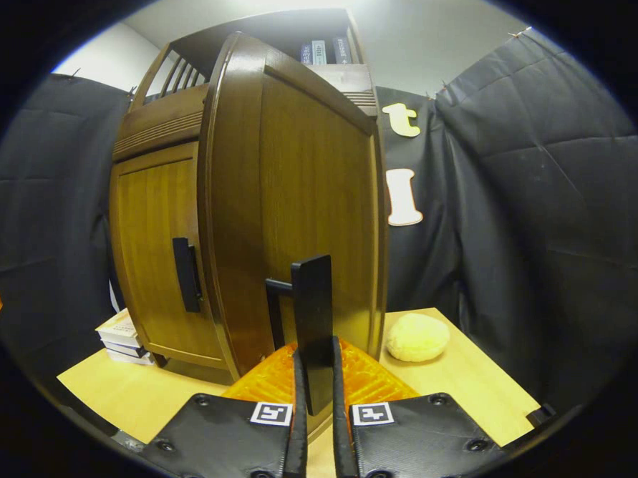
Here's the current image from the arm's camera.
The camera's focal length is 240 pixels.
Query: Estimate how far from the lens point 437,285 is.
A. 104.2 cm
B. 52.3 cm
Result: A.
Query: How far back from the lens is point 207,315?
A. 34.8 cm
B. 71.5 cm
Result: A.
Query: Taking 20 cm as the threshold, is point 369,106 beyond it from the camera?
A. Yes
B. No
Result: A.
